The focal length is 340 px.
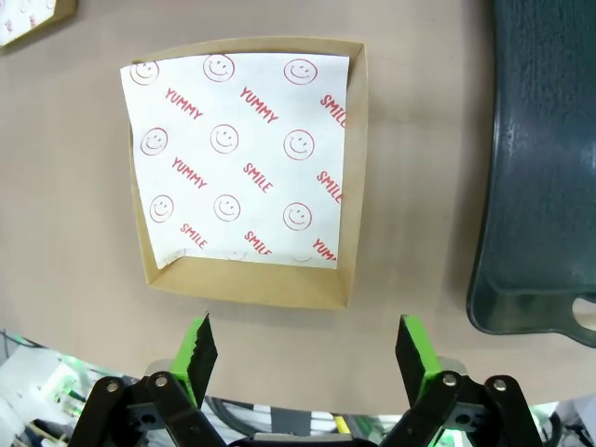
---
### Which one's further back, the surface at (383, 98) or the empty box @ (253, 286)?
The empty box @ (253, 286).

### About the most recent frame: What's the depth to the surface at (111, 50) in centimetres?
18.7 cm.

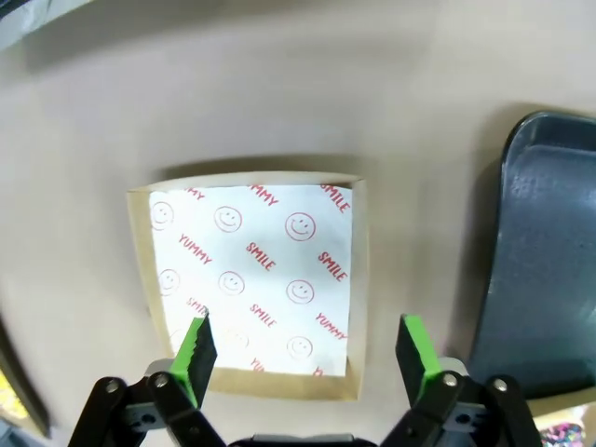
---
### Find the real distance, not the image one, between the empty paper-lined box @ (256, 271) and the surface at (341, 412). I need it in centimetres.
13.8 cm.

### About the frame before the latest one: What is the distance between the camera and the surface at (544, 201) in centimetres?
17.4 cm.

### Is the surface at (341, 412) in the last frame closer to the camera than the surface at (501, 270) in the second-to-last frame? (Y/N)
N.

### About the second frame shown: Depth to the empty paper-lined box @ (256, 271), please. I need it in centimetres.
21.0 cm.

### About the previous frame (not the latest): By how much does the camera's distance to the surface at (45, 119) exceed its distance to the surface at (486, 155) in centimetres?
3.3 cm.

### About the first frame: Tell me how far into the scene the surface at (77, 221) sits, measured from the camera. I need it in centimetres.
23.5 cm.

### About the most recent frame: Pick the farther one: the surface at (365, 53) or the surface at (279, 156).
The surface at (279, 156).

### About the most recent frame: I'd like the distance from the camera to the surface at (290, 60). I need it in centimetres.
16.9 cm.

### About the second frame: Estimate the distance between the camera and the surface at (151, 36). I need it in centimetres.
17.4 cm.

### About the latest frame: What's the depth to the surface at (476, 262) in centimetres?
18.9 cm.

